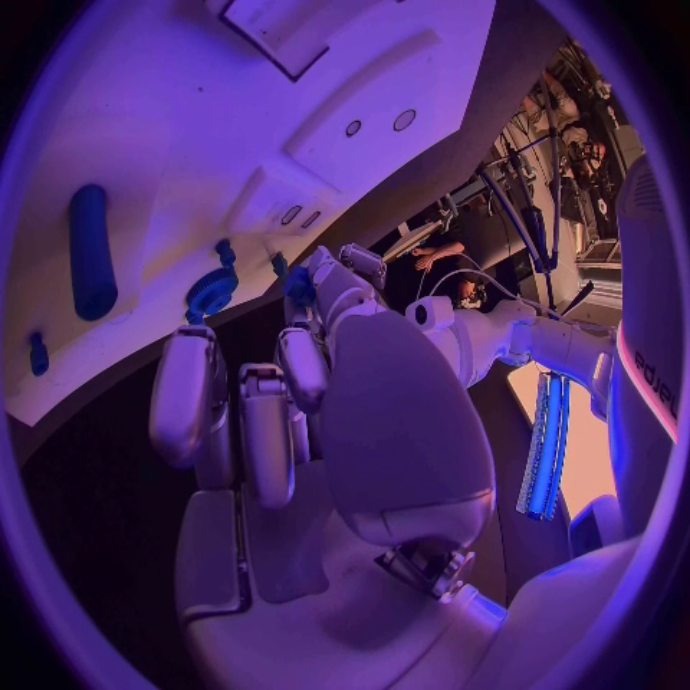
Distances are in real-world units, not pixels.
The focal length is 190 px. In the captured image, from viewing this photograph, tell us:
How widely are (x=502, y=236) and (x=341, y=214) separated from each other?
142.6 centimetres

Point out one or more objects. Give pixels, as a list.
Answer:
- small blue peg [38, 352]
- long blue cylinder [91, 249]

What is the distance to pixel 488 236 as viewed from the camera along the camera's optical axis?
107.2cm

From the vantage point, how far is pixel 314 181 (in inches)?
5.63

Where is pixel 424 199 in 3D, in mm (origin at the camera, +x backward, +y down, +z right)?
(-420, -304, 220)

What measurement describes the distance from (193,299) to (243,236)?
7.6 centimetres

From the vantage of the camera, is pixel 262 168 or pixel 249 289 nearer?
pixel 262 168

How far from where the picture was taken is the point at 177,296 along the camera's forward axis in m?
0.151

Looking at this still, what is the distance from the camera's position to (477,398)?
6.126 feet

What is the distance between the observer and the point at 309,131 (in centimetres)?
9.1

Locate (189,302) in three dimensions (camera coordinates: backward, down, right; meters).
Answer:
(-0.168, -0.036, -0.163)

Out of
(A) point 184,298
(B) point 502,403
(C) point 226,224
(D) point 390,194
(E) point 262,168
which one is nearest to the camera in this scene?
(E) point 262,168

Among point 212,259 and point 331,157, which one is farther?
point 212,259

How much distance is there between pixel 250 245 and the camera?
18.1cm

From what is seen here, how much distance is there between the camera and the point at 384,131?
0.386 feet

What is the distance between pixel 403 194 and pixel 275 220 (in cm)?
27.7

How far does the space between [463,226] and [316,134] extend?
1.601 meters

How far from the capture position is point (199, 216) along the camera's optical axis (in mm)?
98
